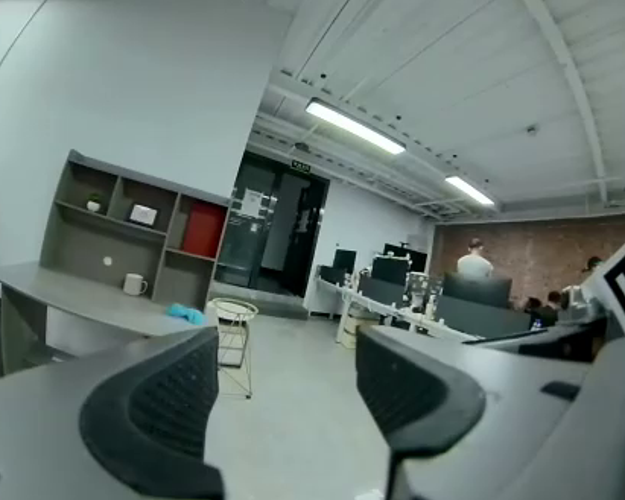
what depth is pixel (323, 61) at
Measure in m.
Approx. 1.75 m.
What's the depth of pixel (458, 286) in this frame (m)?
Approx. 1.98 m.
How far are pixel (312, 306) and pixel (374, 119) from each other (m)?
Approx. 3.36 m.
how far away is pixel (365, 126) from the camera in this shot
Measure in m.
Approx. 2.03 m.
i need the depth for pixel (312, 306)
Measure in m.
Approx. 4.38 m.
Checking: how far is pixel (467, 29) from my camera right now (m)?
Approx. 1.05 m.
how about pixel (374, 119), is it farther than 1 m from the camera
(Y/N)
Y.
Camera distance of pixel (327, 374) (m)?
Approx. 2.26 m.
